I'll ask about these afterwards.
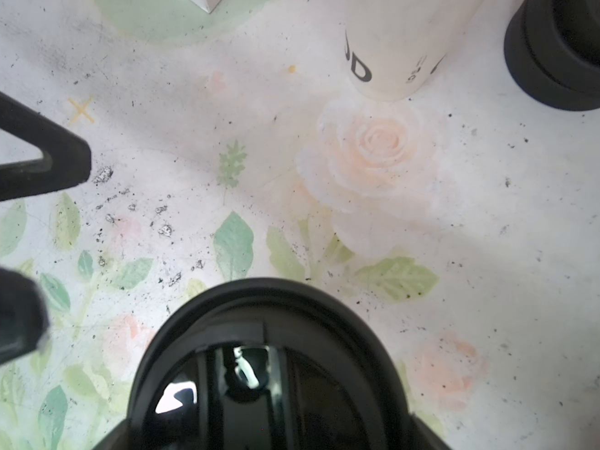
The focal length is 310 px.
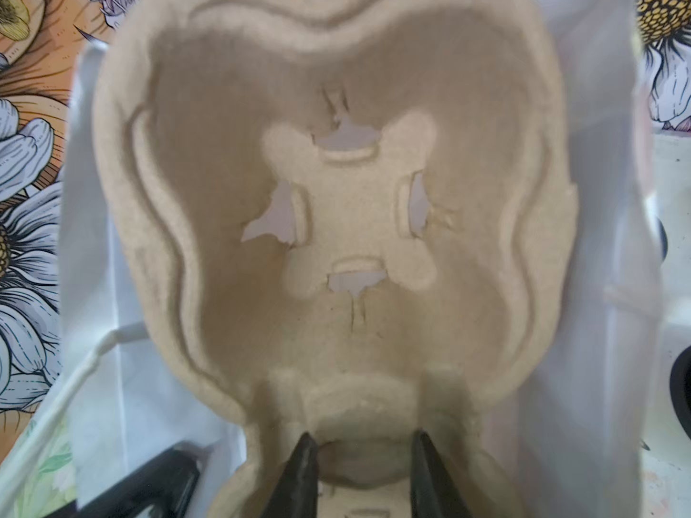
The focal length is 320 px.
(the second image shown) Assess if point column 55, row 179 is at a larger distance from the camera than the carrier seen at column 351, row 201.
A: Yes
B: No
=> A
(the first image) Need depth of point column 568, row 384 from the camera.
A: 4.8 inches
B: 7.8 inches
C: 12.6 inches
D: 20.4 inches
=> B
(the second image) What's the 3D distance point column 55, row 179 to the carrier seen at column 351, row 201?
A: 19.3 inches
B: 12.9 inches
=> A
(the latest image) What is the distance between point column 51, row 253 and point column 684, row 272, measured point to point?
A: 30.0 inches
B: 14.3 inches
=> A
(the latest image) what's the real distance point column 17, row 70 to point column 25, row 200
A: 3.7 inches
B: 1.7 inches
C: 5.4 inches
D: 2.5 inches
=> C
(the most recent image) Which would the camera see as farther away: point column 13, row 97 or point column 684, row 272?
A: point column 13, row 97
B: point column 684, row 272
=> A
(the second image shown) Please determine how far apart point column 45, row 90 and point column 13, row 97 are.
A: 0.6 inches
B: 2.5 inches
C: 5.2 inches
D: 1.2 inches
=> D
